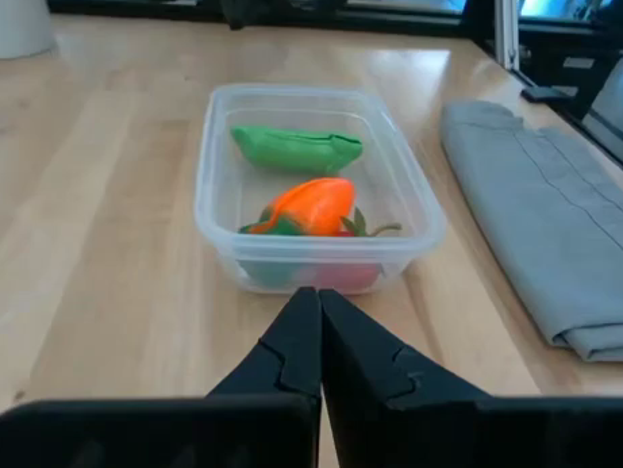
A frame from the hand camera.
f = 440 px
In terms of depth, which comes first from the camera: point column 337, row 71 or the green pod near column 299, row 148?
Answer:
the green pod near column 299, row 148
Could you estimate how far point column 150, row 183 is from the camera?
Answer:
around 296 mm
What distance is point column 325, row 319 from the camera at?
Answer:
around 88 mm
